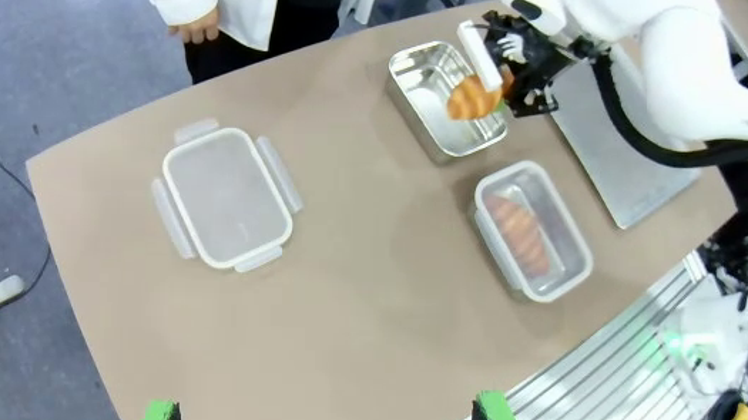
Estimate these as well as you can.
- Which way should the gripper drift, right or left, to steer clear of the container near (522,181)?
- Left
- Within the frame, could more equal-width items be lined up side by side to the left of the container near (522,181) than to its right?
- Yes
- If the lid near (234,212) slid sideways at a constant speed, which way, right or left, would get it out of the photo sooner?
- Left
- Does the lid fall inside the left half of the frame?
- Yes
